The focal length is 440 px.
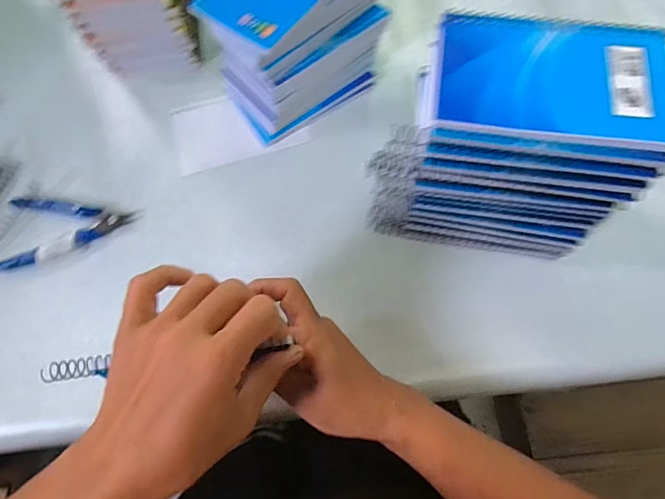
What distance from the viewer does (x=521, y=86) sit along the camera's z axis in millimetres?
259

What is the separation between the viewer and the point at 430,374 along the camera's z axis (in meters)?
0.363

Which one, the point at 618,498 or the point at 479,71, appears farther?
the point at 618,498

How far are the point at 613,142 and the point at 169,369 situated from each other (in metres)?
0.262

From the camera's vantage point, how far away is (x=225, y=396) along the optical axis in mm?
215

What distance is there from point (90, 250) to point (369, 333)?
261mm

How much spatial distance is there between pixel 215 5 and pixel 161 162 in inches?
6.26

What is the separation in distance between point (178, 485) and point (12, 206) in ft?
1.084

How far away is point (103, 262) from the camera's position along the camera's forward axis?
1.266 ft

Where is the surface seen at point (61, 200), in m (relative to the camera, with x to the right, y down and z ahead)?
(-0.257, -0.046, 0.399)

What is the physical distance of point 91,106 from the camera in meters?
0.443

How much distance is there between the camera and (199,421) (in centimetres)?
20.7

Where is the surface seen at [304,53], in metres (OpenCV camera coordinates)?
(-0.024, -0.166, 0.365)

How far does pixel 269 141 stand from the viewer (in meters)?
0.426

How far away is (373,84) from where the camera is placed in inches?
17.70

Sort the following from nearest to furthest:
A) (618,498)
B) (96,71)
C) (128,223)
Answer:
(128,223)
(96,71)
(618,498)

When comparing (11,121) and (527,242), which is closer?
(527,242)

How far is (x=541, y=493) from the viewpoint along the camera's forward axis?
0.947ft

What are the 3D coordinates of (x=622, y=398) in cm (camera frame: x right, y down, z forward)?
(60.0, 30.7, 98.1)

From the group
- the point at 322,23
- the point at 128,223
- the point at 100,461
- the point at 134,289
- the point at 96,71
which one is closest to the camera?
the point at 100,461

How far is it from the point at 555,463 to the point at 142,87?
1.010m

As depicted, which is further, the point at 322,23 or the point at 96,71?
the point at 96,71

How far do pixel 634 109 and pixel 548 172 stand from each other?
0.053 metres
